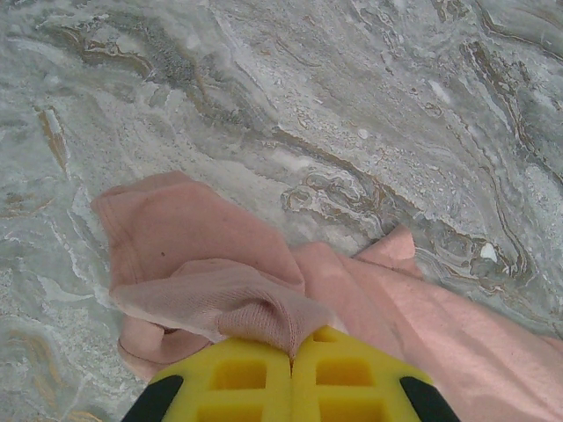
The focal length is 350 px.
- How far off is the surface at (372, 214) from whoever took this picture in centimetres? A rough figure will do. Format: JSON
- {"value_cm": 32}
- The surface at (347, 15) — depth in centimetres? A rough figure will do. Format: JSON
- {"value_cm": 36}
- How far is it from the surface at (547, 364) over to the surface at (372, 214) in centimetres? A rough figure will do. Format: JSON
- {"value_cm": 21}
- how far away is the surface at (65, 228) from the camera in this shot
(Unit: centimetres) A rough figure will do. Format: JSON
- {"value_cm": 25}
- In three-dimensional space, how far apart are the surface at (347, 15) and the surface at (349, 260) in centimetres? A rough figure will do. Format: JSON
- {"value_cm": 25}
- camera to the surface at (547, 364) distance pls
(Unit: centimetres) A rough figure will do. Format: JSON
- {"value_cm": 32}
